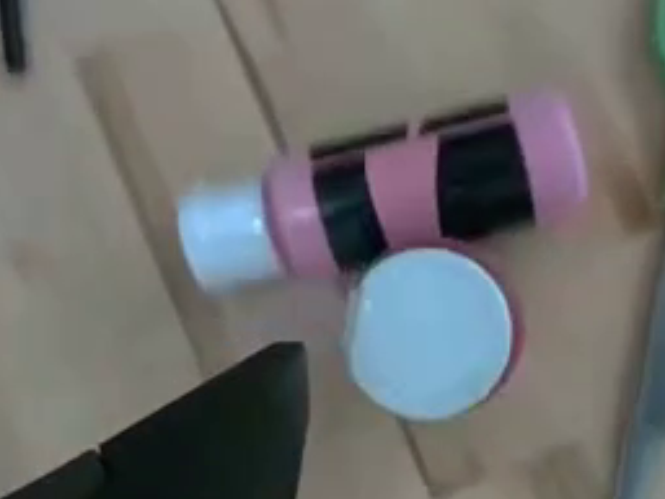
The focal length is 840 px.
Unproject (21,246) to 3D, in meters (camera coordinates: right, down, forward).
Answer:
(-0.085, -0.001, 0.250)

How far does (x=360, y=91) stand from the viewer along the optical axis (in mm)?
237

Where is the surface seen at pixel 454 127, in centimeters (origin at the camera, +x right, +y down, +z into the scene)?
(3.1, -3.0, 20.6)

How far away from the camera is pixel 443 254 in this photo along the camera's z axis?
0.437ft

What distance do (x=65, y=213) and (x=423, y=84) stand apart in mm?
106

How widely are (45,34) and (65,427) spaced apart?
0.111m

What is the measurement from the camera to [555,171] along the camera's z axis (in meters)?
0.196

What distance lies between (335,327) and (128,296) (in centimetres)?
5.8

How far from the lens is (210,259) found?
21.3 centimetres

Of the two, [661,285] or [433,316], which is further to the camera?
[661,285]

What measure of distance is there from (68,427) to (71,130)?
0.083 m

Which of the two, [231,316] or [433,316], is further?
[231,316]

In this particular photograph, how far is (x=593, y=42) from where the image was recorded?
227 millimetres

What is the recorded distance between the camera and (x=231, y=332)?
239 mm

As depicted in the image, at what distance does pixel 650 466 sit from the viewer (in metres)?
0.216

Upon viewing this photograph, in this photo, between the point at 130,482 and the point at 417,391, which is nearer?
the point at 130,482

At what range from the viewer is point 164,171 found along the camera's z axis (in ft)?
0.804

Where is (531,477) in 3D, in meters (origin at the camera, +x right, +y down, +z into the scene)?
(0.054, 0.062, 0.223)

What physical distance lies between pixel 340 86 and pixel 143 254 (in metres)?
0.072

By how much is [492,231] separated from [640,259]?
49 millimetres

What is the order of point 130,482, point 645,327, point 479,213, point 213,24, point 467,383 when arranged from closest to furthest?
point 130,482
point 467,383
point 479,213
point 645,327
point 213,24

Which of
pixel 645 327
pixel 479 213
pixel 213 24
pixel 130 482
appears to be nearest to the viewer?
pixel 130 482

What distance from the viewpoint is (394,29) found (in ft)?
0.776
